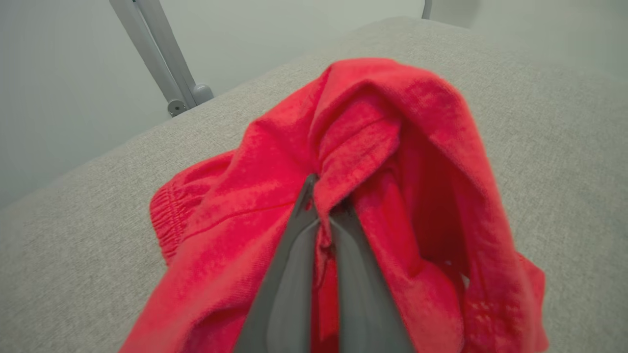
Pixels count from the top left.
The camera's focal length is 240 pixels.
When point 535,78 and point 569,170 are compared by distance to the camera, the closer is point 569,170.
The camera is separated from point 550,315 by 0.127 m.
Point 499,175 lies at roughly 0.191 m from the camera.
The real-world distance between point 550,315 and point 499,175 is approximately 0.102 m.
